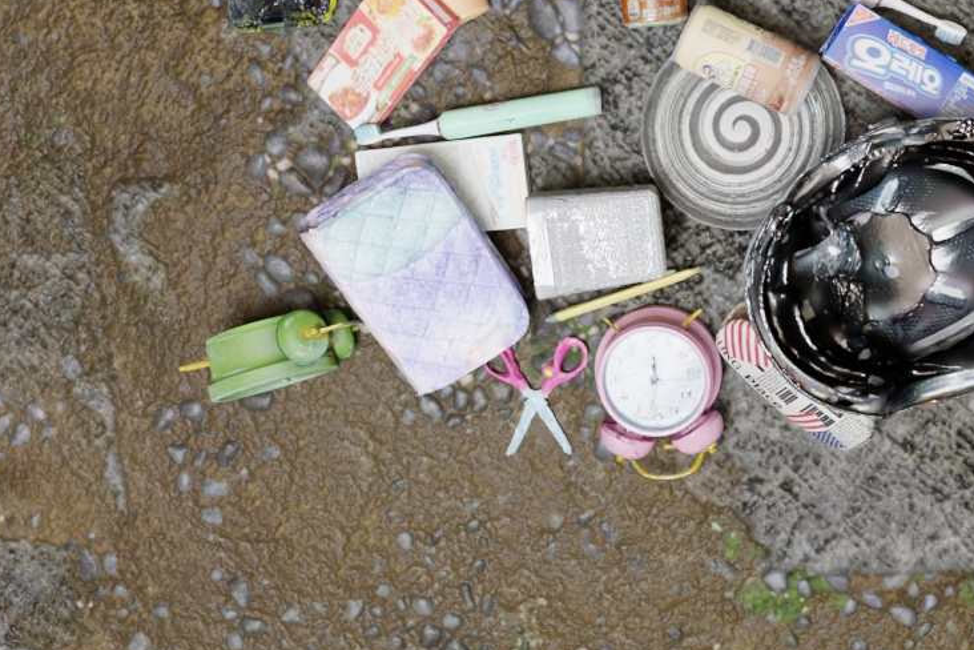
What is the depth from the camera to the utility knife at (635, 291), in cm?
110.6
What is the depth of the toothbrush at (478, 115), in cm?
109.5
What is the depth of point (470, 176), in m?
1.103
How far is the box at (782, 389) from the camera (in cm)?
107.6
